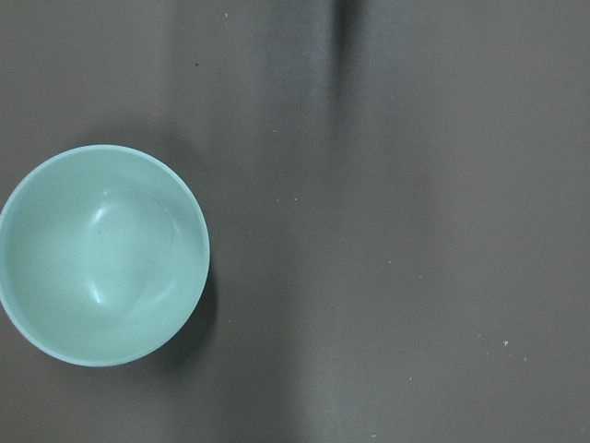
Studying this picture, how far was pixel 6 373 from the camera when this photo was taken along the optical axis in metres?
0.31

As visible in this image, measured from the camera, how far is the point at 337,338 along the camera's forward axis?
305mm

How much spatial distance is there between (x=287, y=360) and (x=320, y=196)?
120mm

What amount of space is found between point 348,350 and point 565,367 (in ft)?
0.51

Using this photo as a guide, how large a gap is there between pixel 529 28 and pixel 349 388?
29.2 centimetres

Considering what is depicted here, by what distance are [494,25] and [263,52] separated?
0.561ft

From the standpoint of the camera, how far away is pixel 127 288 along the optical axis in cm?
30.2

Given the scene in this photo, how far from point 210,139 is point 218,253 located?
0.274 feet

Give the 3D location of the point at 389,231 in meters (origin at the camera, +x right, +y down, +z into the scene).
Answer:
(0.068, 0.008, 0.307)

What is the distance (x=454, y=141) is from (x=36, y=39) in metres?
0.32

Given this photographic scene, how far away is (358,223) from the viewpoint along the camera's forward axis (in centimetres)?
30.8

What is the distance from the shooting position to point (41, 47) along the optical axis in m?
0.32

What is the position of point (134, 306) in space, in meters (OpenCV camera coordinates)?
(-0.113, 0.061, 0.299)

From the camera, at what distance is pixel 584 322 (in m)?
0.30

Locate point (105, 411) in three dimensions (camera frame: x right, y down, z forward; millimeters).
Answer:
(-136, 137, 305)

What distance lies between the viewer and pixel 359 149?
0.31 m

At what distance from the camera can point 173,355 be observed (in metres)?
0.31

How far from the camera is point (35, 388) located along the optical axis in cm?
30.7
